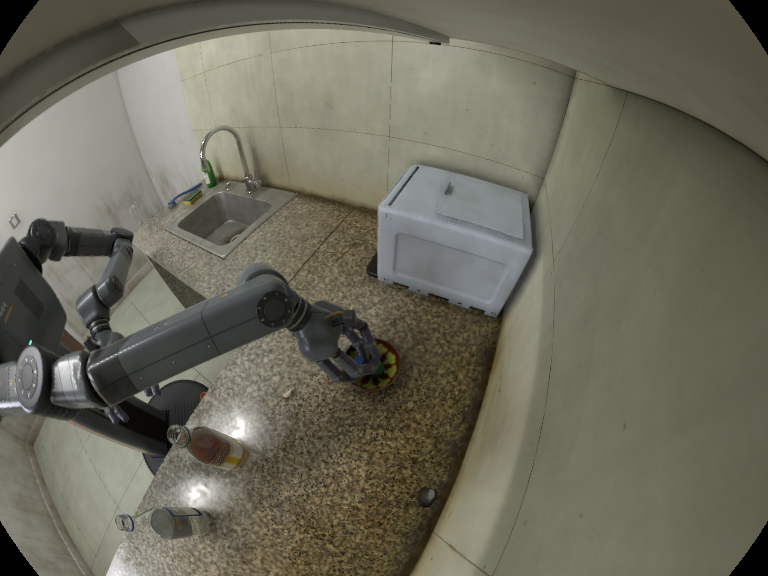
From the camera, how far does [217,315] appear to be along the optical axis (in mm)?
276

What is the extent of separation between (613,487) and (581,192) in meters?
0.39

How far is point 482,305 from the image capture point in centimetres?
66.9

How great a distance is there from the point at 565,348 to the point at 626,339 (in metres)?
0.11

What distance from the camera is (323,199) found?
1033 mm

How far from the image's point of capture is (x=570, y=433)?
0.564 ft

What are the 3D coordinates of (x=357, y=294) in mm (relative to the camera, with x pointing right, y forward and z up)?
(-71, 725, -17)

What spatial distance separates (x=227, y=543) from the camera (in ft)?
0.99

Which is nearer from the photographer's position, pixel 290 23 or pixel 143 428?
pixel 290 23

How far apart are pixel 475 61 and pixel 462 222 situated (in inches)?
16.80

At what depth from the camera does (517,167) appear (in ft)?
2.08

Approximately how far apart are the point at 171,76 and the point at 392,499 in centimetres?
193.2

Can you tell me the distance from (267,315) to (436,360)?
0.42 meters

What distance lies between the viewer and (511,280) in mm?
573

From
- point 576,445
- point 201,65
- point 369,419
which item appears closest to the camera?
point 576,445

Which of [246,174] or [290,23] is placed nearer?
[290,23]

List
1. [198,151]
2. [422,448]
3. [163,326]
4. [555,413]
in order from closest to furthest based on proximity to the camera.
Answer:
[555,413] < [163,326] < [422,448] < [198,151]

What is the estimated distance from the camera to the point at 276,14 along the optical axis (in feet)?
0.21

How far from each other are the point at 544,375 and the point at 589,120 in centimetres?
42.2

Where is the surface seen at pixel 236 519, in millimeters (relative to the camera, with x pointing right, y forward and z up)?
(-296, 343, -465)

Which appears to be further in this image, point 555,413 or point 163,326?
point 163,326

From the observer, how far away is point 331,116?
0.75 m

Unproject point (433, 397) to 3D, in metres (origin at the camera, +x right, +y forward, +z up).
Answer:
(0.107, 0.546, -0.237)
